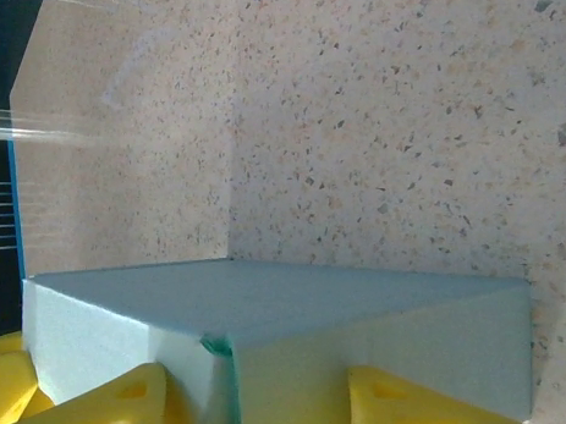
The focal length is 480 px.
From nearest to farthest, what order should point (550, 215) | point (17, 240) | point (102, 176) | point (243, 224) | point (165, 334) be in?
point (165, 334) < point (550, 215) < point (243, 224) < point (102, 176) < point (17, 240)

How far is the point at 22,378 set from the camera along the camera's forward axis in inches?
6.76

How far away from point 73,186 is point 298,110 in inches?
13.39

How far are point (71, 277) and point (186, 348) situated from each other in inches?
4.34

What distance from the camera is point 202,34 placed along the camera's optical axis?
272 millimetres

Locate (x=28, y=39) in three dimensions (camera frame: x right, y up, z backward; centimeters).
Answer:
(-34.1, 23.1, -61.9)

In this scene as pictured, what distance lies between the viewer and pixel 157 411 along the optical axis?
0.074 m

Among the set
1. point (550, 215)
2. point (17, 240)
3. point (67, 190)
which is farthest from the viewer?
point (17, 240)

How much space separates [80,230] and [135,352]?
1.312ft

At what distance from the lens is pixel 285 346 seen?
80 mm

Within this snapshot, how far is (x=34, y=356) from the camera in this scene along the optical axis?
0.171m

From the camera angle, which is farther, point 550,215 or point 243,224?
point 243,224

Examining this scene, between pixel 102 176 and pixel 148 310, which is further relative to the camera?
pixel 102 176

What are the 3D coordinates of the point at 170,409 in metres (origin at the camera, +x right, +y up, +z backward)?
(-0.020, -0.035, -0.084)

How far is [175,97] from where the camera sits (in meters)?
0.299

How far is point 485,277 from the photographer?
146 millimetres

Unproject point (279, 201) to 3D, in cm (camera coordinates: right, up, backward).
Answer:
(-0.2, 0.5, -22.2)

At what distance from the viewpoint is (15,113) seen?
0.707 meters

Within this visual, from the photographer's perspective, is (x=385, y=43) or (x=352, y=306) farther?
(x=385, y=43)

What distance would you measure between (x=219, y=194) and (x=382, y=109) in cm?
11.4

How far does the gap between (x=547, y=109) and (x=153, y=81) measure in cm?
25.5

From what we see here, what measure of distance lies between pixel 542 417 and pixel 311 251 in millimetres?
101

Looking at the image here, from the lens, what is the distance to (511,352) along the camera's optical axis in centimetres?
13.1
